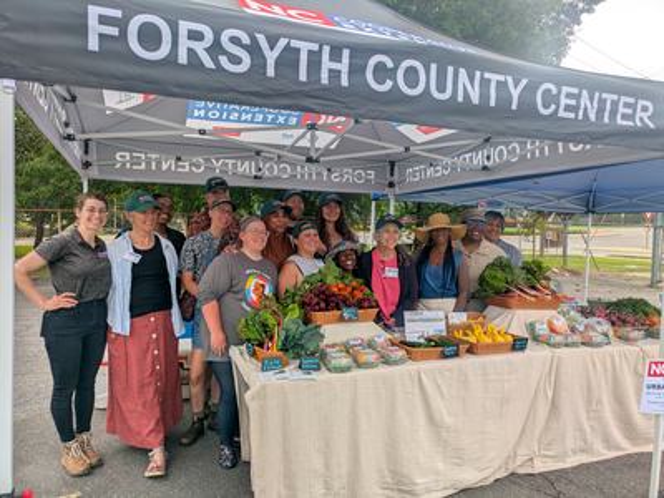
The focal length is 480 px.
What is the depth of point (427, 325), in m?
2.870
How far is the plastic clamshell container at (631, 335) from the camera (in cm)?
328.0
